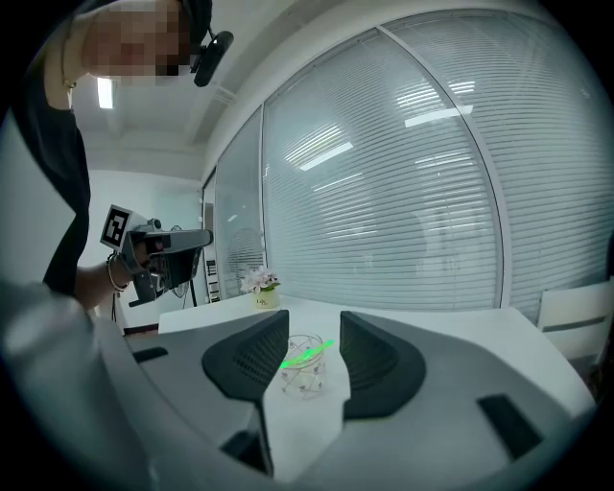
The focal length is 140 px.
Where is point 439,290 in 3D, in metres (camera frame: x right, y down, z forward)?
(0.426, 0.150, 0.369)

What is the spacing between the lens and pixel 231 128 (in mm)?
1335

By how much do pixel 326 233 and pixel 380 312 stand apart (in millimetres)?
386

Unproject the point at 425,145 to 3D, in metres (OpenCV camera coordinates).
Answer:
(0.403, -0.346, 0.365)

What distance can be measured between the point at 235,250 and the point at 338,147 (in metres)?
1.123

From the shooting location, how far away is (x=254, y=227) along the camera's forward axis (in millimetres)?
982

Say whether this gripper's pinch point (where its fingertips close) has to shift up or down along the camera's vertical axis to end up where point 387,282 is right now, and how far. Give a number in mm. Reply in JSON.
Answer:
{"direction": "down", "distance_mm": 86}

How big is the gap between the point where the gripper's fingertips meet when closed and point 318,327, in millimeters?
382

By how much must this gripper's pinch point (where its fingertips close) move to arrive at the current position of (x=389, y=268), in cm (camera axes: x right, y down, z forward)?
(29.1, 3.2, 37.3)

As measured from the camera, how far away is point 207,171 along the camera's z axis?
1.889 meters

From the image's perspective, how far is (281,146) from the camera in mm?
811

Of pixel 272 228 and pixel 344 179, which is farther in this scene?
pixel 272 228

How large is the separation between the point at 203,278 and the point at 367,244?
2663 millimetres

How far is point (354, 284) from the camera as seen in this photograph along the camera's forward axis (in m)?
0.563

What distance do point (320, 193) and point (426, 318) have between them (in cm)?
63.9

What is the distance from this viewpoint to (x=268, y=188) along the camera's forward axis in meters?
0.885

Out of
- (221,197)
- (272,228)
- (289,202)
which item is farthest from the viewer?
(221,197)

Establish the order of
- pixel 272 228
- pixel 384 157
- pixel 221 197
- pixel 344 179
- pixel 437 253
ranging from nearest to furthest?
pixel 437 253 < pixel 384 157 < pixel 344 179 < pixel 272 228 < pixel 221 197

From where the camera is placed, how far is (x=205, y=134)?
207.3 cm

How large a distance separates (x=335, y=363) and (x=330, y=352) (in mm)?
42

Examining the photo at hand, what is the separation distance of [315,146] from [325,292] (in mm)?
727

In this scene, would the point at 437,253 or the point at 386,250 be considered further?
the point at 386,250

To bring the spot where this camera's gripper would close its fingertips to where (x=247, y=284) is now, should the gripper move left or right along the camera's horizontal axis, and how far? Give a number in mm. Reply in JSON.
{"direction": "left", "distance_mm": 264}

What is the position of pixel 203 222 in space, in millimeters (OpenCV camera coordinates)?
(-1865, -394, 2205)

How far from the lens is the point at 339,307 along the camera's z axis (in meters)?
0.565

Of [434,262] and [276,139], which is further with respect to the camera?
[276,139]

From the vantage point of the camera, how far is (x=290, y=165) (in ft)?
2.513
